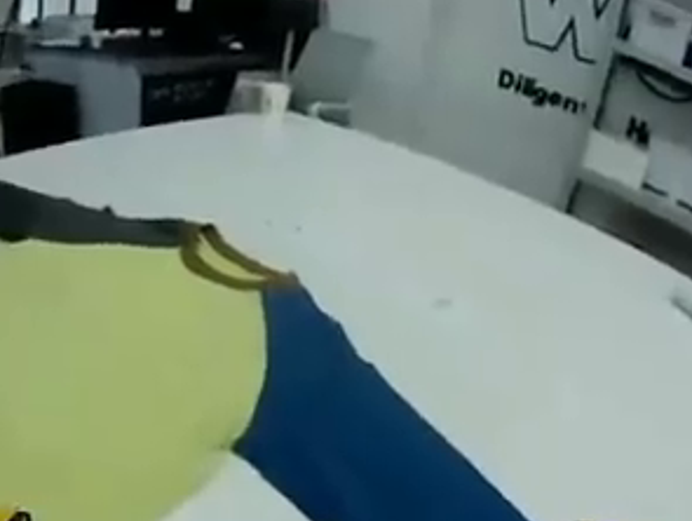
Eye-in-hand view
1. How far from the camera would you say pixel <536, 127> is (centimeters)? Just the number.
246.8
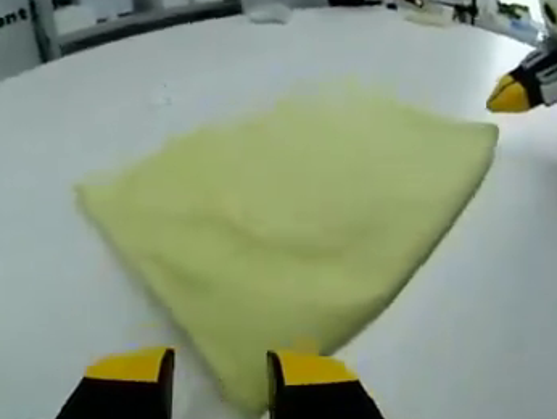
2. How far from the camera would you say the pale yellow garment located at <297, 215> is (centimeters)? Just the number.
22.7
